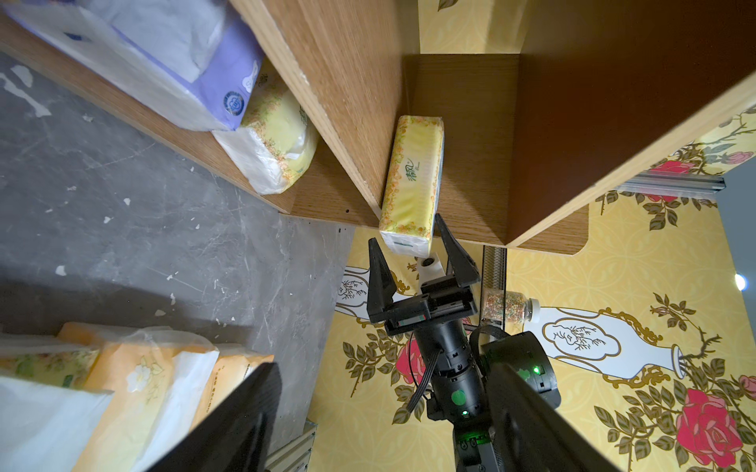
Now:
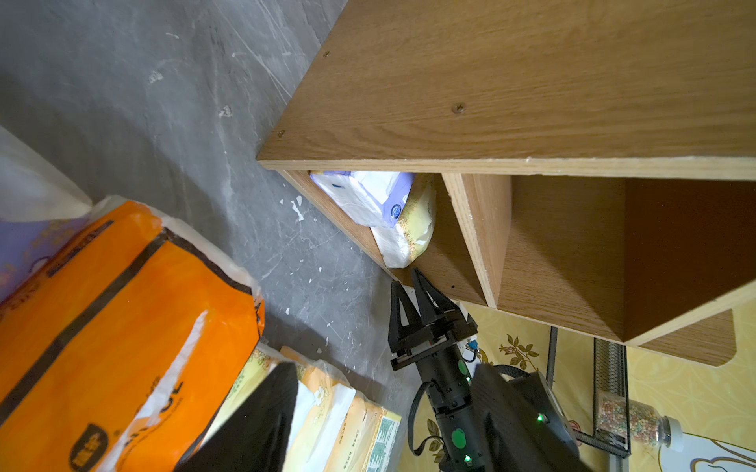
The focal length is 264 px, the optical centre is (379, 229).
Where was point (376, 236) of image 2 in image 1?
[227, 150]
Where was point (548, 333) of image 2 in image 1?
hidden
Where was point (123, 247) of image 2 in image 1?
out of view
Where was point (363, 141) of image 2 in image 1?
out of view
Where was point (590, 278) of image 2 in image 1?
[480, 186]
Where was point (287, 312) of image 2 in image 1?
[61, 271]
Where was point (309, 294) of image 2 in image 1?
[111, 239]
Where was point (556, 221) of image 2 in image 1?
[452, 128]
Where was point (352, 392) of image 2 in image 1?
[210, 355]
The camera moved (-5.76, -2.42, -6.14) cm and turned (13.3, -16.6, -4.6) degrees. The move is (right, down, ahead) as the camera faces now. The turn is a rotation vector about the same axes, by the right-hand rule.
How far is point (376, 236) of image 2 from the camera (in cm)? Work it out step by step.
Match in image 1: (227, 150)
Lens distortion: small
Corrected for the turn = (227, 150) rotated by (-13.3, 16.6, 4.6) degrees = (324, 211)
Disparity in x = 324 - 376 = -52 px
Pixels from centre = 324 - 379 = -55 px
Depth = (focal length * move right - pixels from centre * move ahead) / disparity = (264 * (-5.76) - (-55) * (-6.14)) / (-52) = (-1520.64 - 337.7) / (-52) = -1858.34 / (-52) = 35.7 cm
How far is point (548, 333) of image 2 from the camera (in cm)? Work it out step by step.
Match in image 1: hidden, so can't triangulate
Depth by eye ≈ 70.3 cm
